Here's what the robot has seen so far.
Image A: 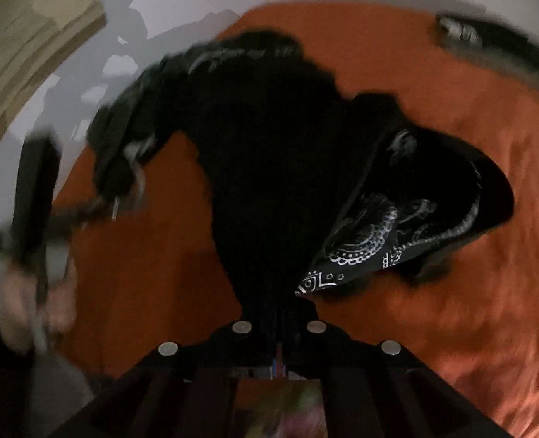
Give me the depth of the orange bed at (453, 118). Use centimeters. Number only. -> 20.1
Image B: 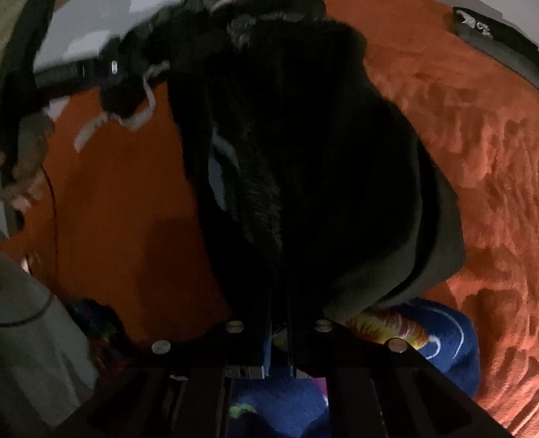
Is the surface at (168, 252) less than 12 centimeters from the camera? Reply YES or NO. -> NO
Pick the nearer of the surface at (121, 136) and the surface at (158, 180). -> surface at (158, 180)
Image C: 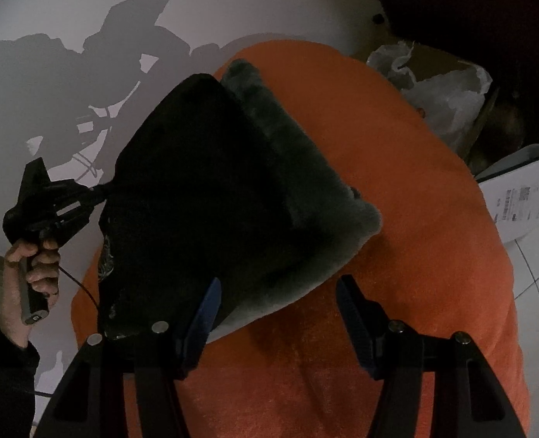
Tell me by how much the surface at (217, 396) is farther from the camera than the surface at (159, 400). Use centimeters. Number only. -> 13.4
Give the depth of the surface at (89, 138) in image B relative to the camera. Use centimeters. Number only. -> 37.1
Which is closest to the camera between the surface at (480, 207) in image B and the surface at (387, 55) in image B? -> surface at (480, 207) in image B
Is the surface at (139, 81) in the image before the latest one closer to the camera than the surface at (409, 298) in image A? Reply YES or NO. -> NO
